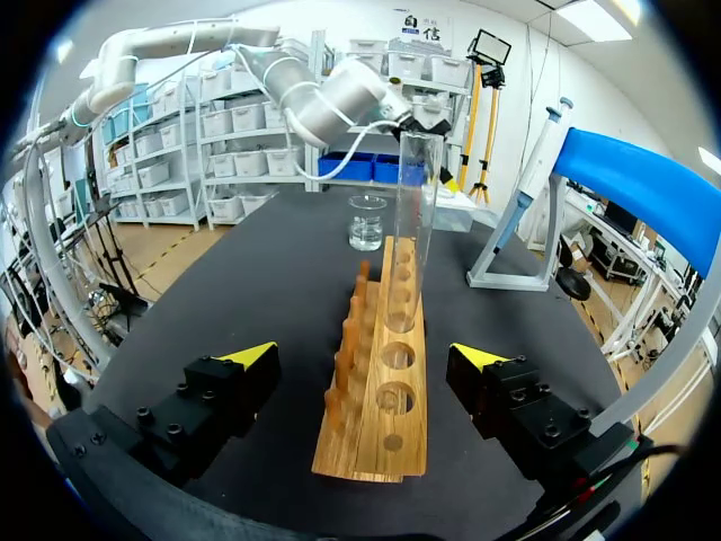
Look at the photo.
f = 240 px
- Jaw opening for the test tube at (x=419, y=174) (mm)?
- about 18 millimetres
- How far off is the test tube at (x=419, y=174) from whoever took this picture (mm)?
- about 106 millimetres
